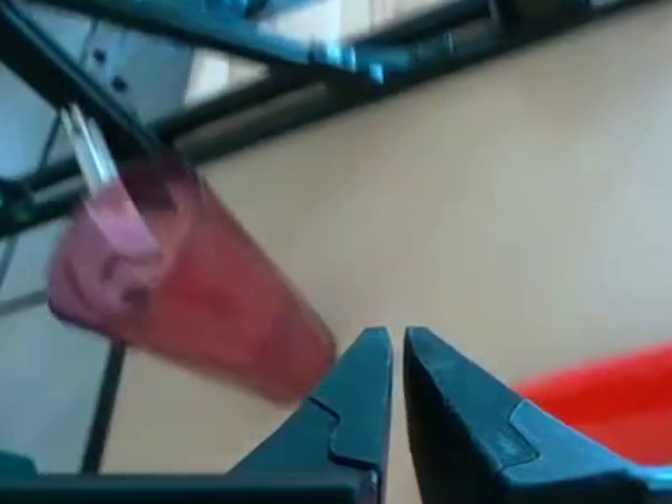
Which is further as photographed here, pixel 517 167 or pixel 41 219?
pixel 41 219

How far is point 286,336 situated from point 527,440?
0.857 ft

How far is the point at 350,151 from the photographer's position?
464mm

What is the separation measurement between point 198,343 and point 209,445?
0.421ft

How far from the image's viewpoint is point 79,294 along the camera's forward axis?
27.5cm

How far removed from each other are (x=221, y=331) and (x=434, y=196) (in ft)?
0.62

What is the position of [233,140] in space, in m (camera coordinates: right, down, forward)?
(-0.095, -0.103, 0.534)

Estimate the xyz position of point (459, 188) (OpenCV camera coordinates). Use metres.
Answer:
(0.085, -0.044, 0.391)

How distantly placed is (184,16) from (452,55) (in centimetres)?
20.6

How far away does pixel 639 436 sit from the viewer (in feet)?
0.85

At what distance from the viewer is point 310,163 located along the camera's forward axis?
0.48m

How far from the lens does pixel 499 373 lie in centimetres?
31.1

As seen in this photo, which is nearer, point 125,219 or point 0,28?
point 125,219

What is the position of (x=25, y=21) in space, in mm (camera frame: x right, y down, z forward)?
(-231, -171, 429)

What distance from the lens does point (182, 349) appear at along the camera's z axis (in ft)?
0.93

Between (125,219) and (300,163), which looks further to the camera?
(300,163)

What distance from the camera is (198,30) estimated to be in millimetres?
433

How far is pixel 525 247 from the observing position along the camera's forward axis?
34.4 centimetres

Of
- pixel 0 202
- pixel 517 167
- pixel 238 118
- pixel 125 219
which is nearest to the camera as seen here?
pixel 125 219

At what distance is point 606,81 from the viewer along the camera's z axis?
0.38 m

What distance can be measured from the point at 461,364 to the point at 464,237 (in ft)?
0.95

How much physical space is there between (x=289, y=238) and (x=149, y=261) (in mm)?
160

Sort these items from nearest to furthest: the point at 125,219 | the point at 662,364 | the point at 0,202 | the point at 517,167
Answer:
the point at 662,364, the point at 125,219, the point at 517,167, the point at 0,202
